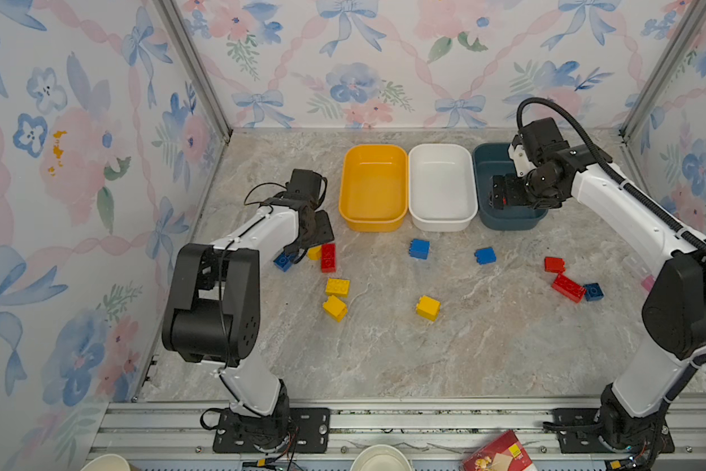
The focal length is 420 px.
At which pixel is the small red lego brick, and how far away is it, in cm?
(550, 264), 96.3 cm
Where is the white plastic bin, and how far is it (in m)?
(442, 196), 1.077 m
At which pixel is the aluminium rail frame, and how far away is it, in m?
(440, 440), 0.752 m
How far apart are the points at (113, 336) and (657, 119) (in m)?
1.363
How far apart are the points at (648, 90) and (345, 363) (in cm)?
102.3
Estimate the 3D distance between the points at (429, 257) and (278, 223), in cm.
44.4
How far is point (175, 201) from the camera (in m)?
0.994
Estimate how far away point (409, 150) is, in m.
1.099
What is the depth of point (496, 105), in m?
1.208
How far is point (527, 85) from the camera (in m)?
1.154
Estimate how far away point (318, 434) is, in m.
0.751
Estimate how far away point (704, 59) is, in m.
0.965
